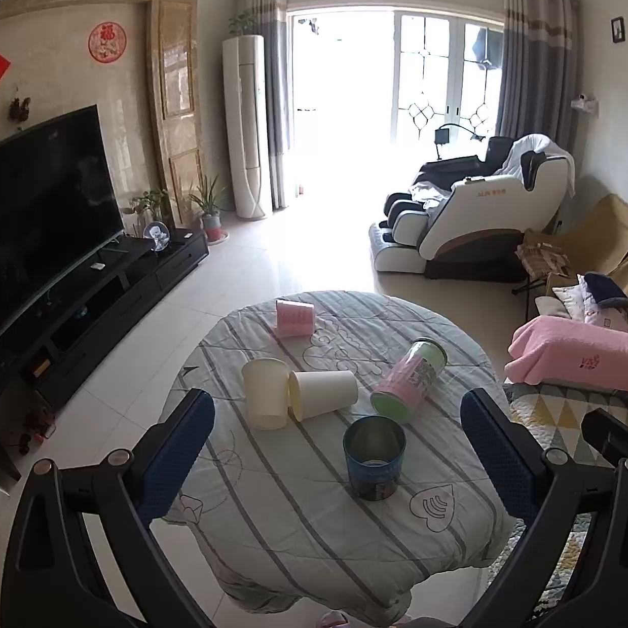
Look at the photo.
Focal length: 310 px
Which of the round table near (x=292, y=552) and the pink cup is at the greater distance from the camera? Return JSON. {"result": "pink cup"}
Is the pink cup small enough across to fit a 5.5 inches opening? Return JSON. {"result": true}
Can you measure the round table to the pink cup near (x=295, y=318) (inches)? Round it. Return JSON. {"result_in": 15}
